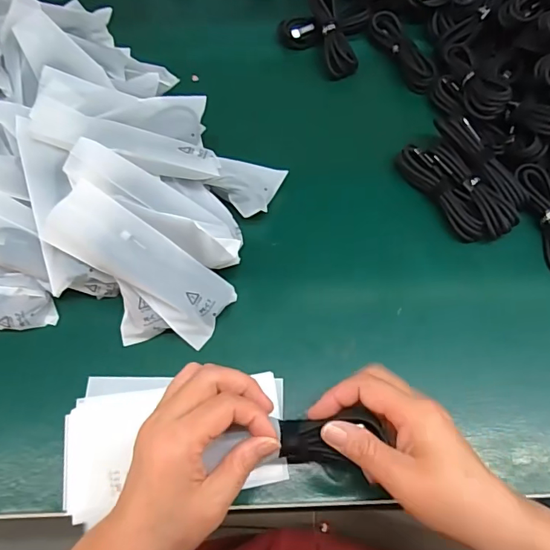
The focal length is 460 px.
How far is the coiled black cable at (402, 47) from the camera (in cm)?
51.5
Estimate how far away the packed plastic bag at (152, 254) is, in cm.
37.3
